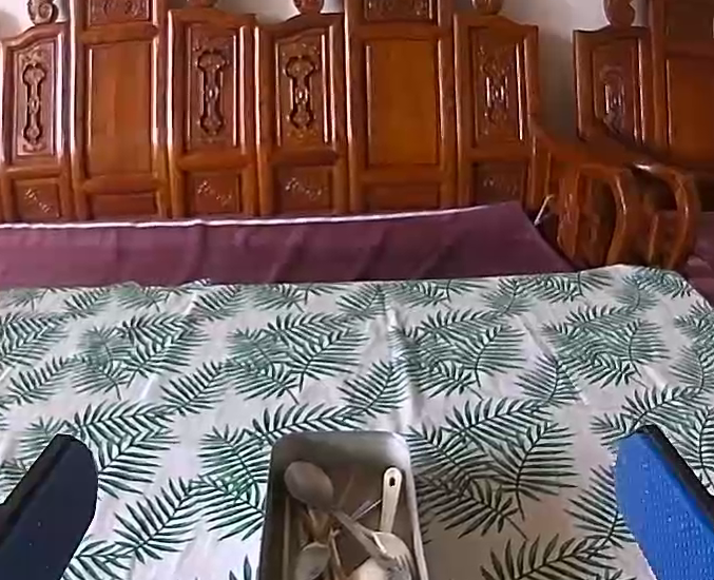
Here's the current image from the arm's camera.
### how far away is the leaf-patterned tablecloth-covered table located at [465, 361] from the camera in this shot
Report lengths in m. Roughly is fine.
Approx. 0.78m

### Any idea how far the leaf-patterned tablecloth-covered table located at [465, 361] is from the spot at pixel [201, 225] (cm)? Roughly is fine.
Approx. 91cm

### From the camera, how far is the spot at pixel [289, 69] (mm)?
Approx. 1515mm

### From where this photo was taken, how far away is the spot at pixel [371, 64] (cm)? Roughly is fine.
Approx. 151cm

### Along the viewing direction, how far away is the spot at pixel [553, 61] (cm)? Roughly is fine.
Approx. 158cm

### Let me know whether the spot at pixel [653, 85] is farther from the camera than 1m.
Yes

